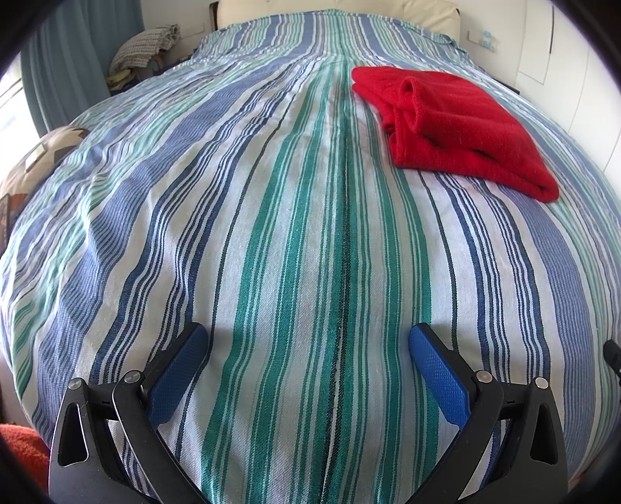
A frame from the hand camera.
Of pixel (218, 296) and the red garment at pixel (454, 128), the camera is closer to pixel (218, 296).
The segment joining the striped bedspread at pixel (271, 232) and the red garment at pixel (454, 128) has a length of 14.8 centimetres.
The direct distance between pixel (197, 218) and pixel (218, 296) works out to 5.2 centimetres.
